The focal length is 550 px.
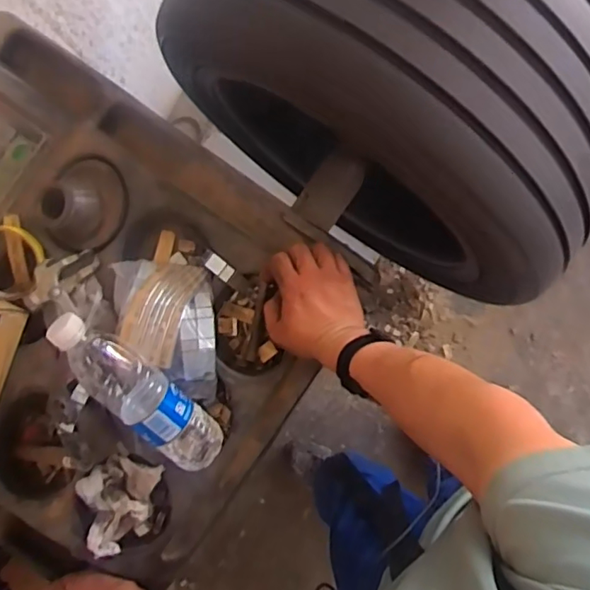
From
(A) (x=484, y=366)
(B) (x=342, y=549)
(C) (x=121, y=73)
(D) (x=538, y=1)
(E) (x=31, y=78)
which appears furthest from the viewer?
(A) (x=484, y=366)

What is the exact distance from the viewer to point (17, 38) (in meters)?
0.65

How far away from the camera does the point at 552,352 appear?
1366 mm

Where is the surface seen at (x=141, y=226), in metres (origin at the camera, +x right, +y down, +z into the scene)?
(-0.174, -0.078, 0.624)

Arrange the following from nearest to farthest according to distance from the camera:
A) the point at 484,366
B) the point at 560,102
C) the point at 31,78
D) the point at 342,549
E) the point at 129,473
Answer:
the point at 560,102 < the point at 129,473 < the point at 31,78 < the point at 342,549 < the point at 484,366

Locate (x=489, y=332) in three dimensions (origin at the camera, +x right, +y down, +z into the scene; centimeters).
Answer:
(48.9, 9.3, 137.6)

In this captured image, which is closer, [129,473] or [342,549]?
[129,473]

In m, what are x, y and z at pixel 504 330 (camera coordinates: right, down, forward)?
(0.523, 0.089, 1.370)

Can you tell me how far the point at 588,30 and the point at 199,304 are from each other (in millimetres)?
476

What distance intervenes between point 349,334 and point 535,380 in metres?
0.96

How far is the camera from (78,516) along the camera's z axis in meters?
0.60

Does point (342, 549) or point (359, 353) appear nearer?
point (359, 353)

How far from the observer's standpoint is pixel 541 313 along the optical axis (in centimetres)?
136.0

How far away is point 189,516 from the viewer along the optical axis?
2.055 ft

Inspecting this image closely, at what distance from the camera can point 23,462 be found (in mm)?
641

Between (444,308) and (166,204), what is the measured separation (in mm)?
946

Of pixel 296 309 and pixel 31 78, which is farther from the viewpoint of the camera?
pixel 31 78

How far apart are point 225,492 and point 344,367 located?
0.712 feet

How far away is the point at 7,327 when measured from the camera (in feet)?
1.87

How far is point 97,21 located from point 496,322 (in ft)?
3.64

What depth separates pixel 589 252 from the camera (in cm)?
130.5

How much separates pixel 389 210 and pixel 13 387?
23.49 inches

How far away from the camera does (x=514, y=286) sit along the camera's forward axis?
2.283 ft
